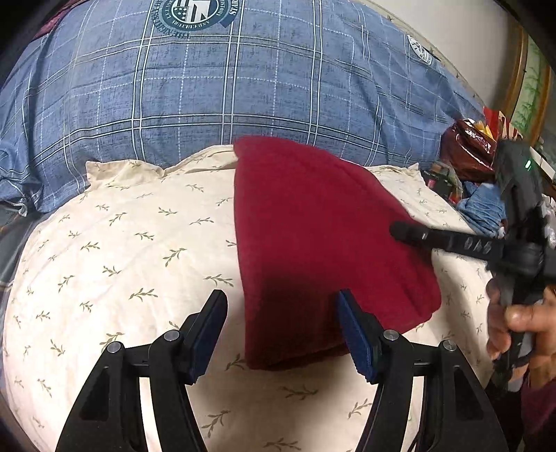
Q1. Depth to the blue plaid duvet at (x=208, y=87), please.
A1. I'd estimate 26.8 cm.

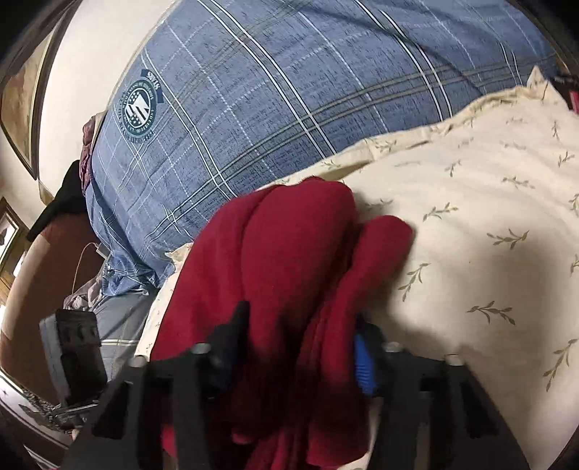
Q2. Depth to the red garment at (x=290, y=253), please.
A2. I'd estimate 11.4 cm.

